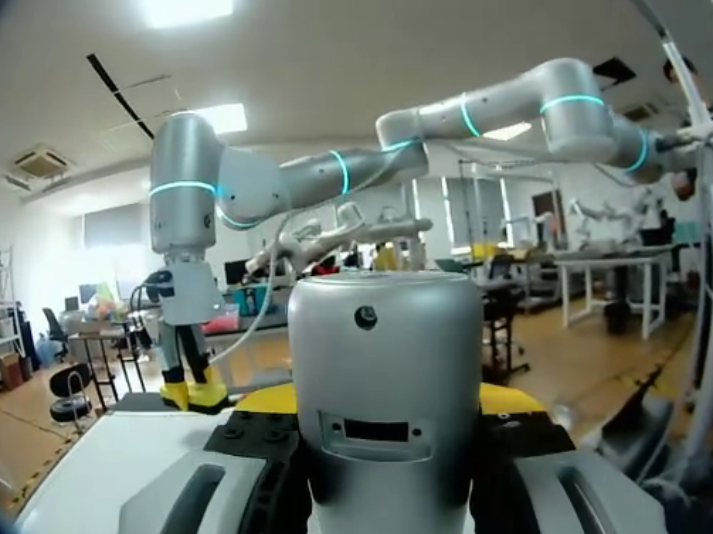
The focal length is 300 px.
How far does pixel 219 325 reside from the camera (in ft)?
4.303

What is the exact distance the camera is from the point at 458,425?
6.6 cm

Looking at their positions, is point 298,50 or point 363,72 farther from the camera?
point 363,72

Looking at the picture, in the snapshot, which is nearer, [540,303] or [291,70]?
[291,70]

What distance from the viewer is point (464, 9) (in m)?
1.408

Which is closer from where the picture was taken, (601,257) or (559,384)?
(559,384)

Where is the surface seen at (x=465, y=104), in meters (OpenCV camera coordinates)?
(0.200, -0.312, 0.484)

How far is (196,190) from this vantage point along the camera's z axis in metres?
0.338

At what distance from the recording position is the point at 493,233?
460.1cm

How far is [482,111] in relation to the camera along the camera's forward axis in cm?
46.4

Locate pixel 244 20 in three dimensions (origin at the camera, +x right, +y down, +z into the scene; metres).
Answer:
(-0.826, -1.620, 1.401)

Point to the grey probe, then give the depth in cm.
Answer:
(384, 390), 6.3 cm

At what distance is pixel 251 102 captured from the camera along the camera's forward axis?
2556mm

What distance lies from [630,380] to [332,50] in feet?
10.645

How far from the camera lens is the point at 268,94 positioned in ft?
8.061

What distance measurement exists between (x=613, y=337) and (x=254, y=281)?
297.2 cm

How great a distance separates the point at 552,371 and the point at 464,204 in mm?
3305
